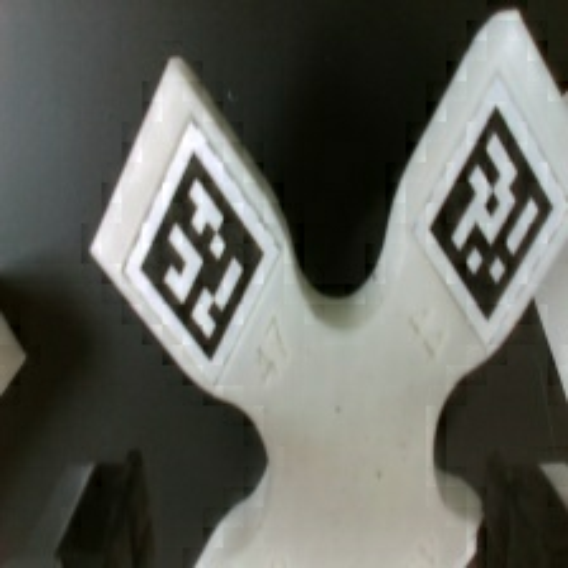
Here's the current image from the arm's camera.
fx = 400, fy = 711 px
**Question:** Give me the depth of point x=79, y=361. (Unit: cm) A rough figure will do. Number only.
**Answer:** 14

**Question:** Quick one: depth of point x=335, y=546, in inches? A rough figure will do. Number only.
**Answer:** 4

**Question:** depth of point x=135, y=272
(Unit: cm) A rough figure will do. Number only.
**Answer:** 9

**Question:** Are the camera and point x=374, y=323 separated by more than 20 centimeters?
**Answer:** no

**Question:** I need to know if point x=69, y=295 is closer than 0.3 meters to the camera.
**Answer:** yes

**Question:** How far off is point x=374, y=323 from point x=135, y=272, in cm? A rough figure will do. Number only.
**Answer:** 6

